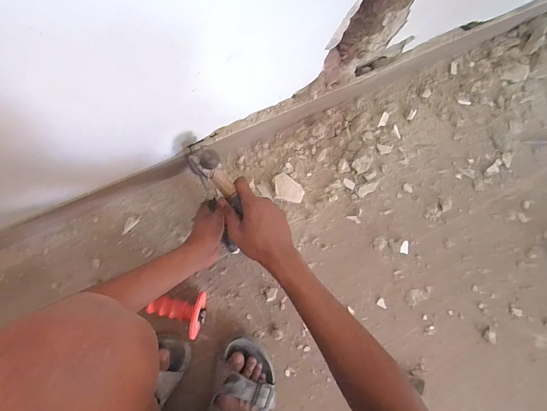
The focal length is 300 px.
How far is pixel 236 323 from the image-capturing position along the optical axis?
1.813 ft

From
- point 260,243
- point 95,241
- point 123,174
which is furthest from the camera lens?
point 95,241

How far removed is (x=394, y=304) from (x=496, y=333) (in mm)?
248

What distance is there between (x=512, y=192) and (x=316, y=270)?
1.555 ft

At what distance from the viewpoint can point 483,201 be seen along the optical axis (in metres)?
0.700

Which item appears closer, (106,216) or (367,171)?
(106,216)

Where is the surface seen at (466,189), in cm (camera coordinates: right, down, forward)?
(41.2, -3.4, 69.8)

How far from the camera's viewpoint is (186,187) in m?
0.564

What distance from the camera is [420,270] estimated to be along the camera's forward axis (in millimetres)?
647

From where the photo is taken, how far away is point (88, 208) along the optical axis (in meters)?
0.521

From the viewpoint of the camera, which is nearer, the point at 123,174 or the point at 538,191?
the point at 123,174

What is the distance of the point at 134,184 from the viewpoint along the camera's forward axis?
54.5cm

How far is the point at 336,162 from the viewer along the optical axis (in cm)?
63.8

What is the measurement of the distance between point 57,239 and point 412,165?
71.6 centimetres

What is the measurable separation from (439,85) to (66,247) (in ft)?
2.749

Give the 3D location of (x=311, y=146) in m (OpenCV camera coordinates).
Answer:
(0.074, -0.118, 0.629)

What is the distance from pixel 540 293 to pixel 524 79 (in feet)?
1.585

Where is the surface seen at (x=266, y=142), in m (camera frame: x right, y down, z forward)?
(-0.018, -0.125, 0.614)

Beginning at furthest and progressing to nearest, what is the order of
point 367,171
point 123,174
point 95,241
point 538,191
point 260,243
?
1. point 538,191
2. point 367,171
3. point 95,241
4. point 123,174
5. point 260,243

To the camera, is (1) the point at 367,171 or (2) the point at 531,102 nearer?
(1) the point at 367,171

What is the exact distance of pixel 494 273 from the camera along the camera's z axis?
0.673m

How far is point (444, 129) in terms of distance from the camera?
2.334 feet

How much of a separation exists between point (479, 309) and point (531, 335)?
0.139 m
